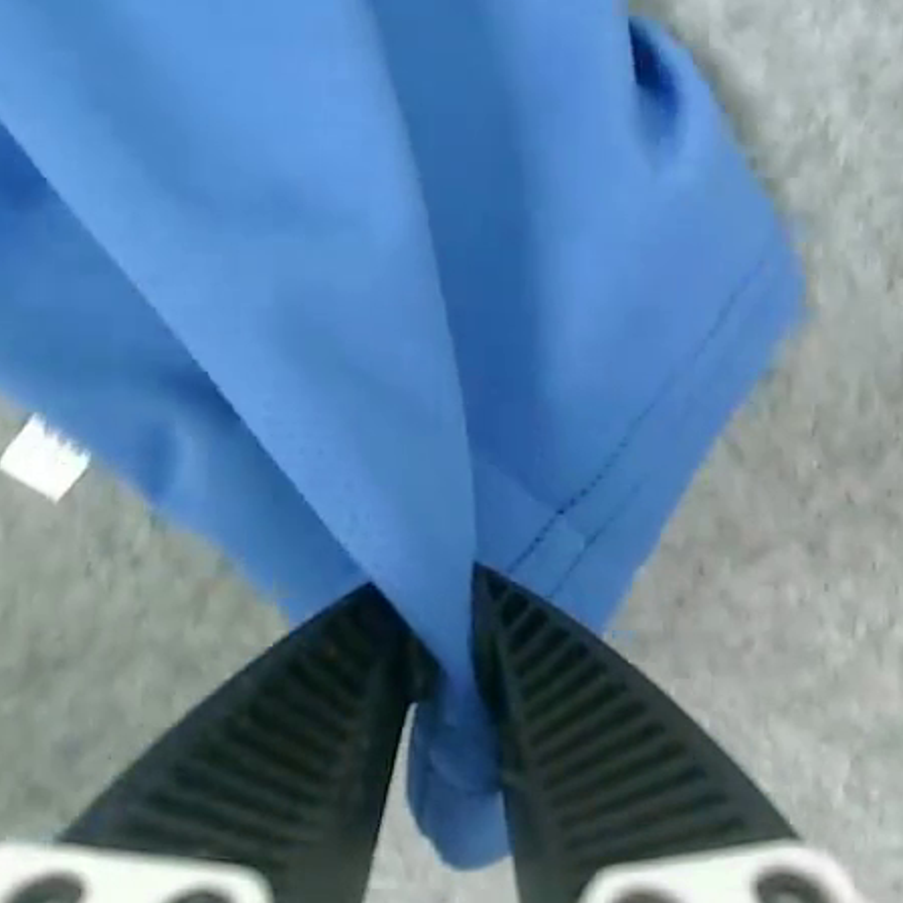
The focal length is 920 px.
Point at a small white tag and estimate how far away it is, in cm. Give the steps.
Location: (45, 459)
Edge pixels: (15, 439), (72, 483)
Size in pixels = √((72 - 15)² + (483 - 439)²) = 72 px
Real size ≈ 1.5 cm
Distance from the camera = focal length × real size / size in pixels = 920 × 1.5 / 72 = 19.2 cm
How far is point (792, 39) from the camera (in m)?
0.20
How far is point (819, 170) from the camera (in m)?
0.21
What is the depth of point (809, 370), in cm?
23.3
